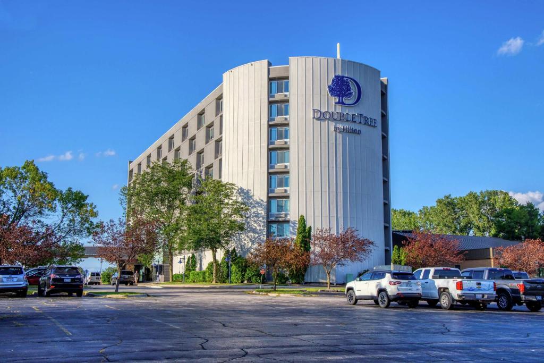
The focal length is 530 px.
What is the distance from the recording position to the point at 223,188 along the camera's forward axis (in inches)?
2367

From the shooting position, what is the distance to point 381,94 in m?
68.1

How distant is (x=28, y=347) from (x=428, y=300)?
2018 cm

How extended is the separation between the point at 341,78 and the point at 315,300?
117ft

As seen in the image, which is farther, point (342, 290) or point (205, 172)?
point (205, 172)

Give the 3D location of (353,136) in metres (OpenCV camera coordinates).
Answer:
(9.21, -5.14, 60.69)

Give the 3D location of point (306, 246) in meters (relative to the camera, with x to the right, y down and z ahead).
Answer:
(3.62, 6.84, 56.34)

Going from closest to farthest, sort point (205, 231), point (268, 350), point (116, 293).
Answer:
point (268, 350) → point (116, 293) → point (205, 231)

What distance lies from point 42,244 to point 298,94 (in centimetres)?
3101

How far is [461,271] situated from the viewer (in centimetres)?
2641

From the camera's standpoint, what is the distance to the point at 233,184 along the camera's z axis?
61.5 m

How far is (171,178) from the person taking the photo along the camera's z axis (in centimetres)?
6731

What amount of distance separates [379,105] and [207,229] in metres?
25.8

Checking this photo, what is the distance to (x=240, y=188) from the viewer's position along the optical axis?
6188 centimetres

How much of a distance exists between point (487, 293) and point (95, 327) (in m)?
17.1

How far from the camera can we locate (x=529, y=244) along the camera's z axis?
5531 cm

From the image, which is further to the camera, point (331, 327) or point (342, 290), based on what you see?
point (342, 290)

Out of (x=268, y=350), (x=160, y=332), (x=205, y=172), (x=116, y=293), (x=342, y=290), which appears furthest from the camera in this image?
(x=205, y=172)

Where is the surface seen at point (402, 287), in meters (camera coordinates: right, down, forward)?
(5.99, 4.86, 24.41)

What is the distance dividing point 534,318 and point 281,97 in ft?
146

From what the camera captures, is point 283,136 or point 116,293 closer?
point 116,293

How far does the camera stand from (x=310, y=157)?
59.1 metres

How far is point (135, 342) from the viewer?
38.6 feet
